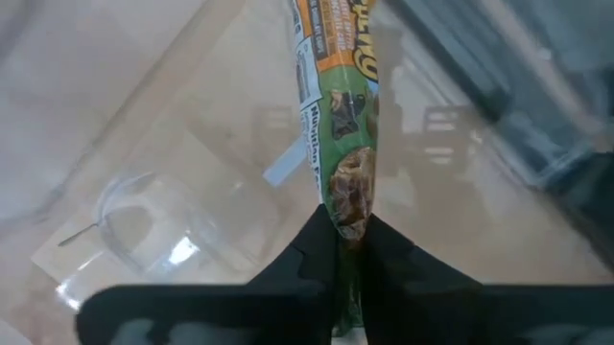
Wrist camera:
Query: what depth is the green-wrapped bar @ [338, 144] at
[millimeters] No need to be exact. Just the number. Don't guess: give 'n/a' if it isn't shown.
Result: 85
